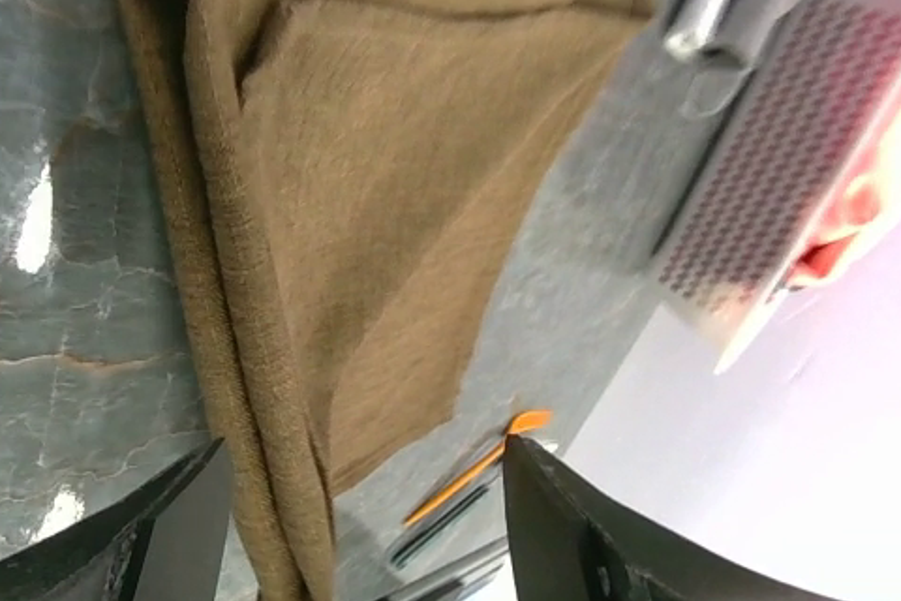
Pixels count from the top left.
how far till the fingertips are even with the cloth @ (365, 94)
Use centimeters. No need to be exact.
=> about 11 centimeters
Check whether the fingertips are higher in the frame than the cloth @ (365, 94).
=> no
